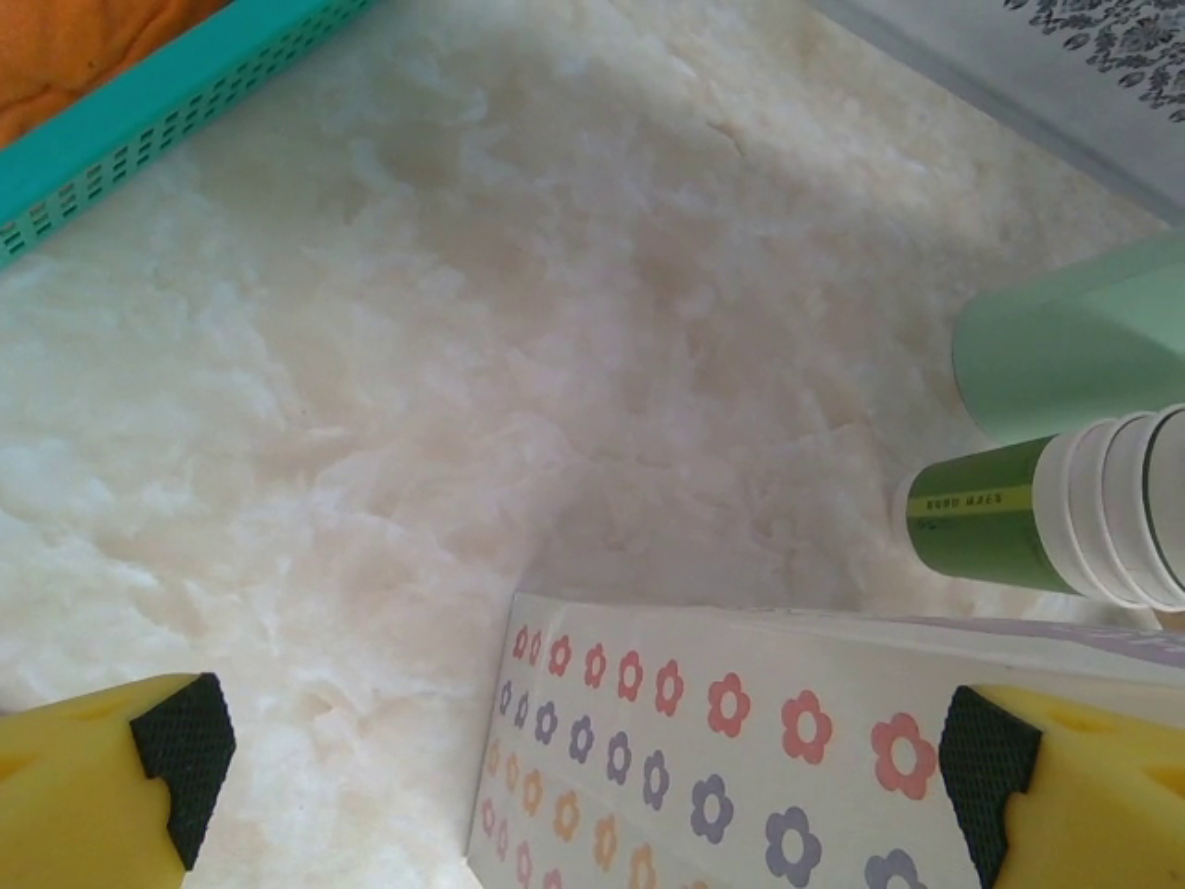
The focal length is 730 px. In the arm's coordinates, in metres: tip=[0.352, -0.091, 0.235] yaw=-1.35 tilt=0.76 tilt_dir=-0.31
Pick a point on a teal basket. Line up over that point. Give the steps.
Teal basket: at (56, 171)
Spot straight below the gripper: (341, 626)
Error right in the picture: about -0.091 m
Error up in the picture: about 0.118 m
Picture right, in the arm's axes = (cos(yaw), sin(yaw)) = (cos(-1.35), sin(-1.35)) = (0.219, -0.976)
Picture up, in the arm's axes = (-sin(yaw), cos(yaw)) = (0.976, 0.219)
Move = error right * picture right + error up * picture up = -0.091 * (0.219, -0.976) + 0.118 * (0.976, 0.219) = (0.095, 0.115) m
New position = tip + move = (0.352, -0.091) + (0.095, 0.115) = (0.447, 0.024) m
Length of the move = sqrt(0.095^2 + 0.115^2) = 0.149 m
Lined up before moving (within 0.02 m)? 0.149 >= 0.02, so no
